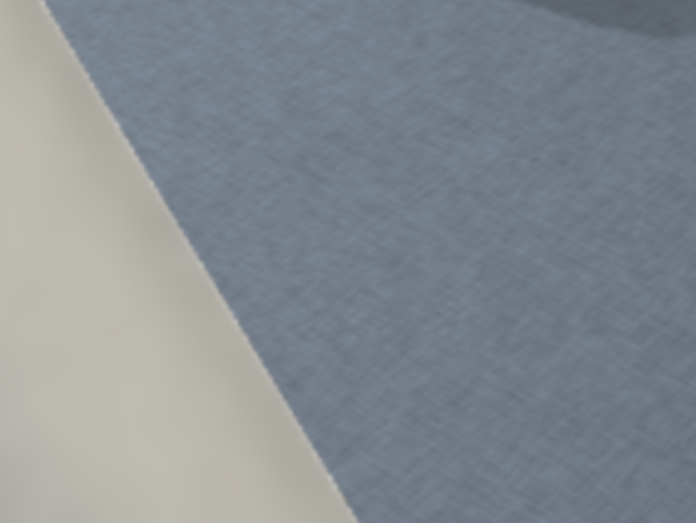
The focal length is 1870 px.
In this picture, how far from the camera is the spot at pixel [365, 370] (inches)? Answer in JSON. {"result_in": 29.5}
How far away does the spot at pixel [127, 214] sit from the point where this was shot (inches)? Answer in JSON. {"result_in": 9.1}
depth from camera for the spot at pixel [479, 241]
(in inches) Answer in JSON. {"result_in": 32.3}
